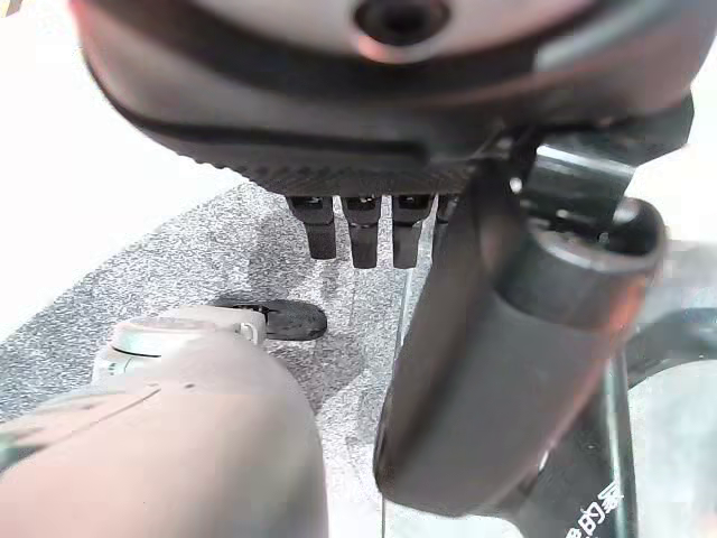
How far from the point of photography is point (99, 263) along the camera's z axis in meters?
0.511

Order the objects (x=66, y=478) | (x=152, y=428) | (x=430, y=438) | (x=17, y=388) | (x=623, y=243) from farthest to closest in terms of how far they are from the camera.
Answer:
(x=17, y=388) > (x=152, y=428) > (x=66, y=478) > (x=430, y=438) > (x=623, y=243)

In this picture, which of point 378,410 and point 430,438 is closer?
point 430,438

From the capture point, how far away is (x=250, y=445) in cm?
17.5

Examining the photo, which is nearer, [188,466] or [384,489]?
[384,489]

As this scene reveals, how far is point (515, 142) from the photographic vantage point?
0.058m

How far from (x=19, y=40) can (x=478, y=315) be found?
2.562ft

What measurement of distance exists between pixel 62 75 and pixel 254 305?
1.458ft

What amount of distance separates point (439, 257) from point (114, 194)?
24.19 inches

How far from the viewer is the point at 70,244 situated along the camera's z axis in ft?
1.651

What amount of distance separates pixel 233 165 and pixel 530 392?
0.075 metres

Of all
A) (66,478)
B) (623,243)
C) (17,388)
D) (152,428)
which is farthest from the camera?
(17,388)

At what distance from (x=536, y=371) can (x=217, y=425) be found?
165 millimetres

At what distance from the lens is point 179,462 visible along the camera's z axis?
5.78 inches

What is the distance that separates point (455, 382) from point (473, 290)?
21 millimetres

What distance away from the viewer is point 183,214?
53.6 centimetres

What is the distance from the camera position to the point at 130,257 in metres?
0.520

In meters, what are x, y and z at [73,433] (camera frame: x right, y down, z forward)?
(-0.136, 0.069, 0.152)

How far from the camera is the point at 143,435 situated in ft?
0.506

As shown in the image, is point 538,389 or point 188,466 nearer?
point 538,389

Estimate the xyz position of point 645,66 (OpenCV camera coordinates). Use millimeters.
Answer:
(38, -30, 47)

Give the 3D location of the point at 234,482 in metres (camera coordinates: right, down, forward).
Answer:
(-0.064, 0.092, 0.155)

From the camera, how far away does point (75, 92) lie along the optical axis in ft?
1.652
